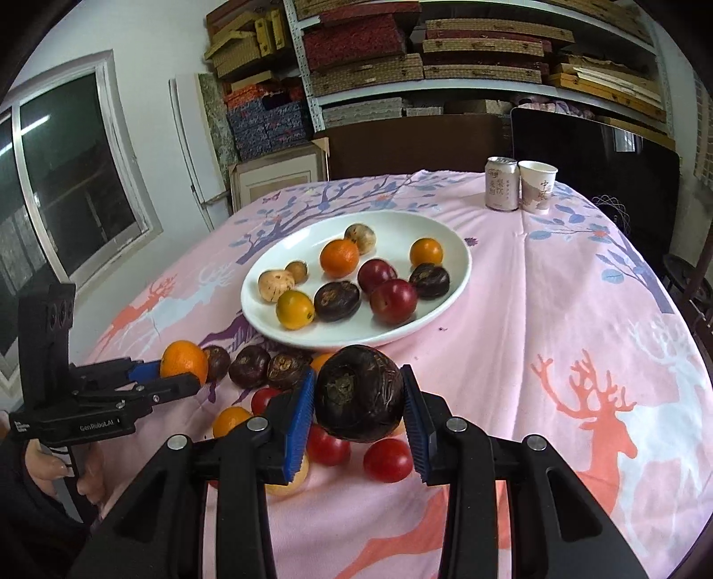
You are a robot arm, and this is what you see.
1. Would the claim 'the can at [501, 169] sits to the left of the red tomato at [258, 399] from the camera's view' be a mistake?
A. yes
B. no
A
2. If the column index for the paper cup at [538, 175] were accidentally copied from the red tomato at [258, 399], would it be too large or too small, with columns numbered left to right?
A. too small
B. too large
A
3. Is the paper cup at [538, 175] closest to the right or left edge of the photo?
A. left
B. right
B
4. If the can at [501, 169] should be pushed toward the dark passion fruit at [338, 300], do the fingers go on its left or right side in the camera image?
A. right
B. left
A
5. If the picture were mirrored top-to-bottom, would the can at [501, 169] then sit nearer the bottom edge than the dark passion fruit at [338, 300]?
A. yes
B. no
A
